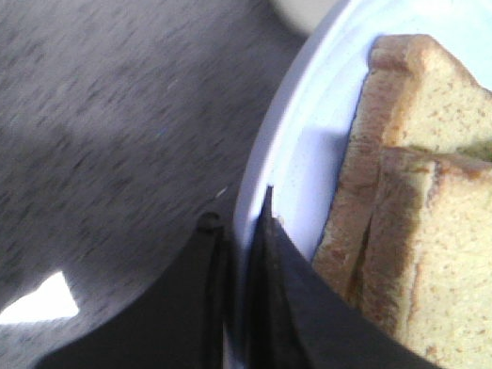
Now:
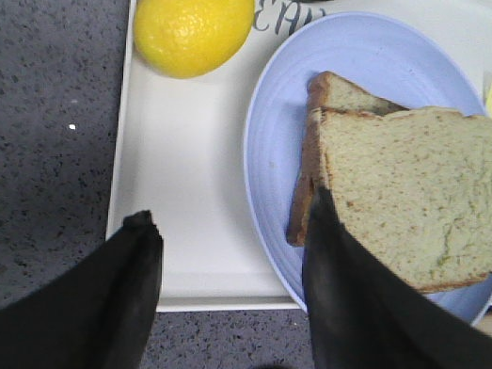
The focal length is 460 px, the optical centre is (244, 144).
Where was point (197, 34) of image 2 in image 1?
out of view
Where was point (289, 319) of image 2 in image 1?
hidden
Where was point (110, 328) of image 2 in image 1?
on the gripper
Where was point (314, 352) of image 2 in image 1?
on the gripper
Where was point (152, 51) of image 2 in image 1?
out of view
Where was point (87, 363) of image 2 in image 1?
on the gripper
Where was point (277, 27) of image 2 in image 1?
out of view
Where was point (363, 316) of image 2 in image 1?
on the gripper
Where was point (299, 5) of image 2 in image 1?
out of view
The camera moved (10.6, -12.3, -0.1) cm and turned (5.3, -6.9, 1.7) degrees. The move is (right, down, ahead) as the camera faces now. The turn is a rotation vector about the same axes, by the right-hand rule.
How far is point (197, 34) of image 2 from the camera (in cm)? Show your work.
Same point in image 1: out of view, so can't triangulate
Depth by eye ~ 24.1 cm
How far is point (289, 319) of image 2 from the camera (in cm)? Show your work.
Same point in image 1: hidden, so can't triangulate
Depth by eye ~ 29.0 cm
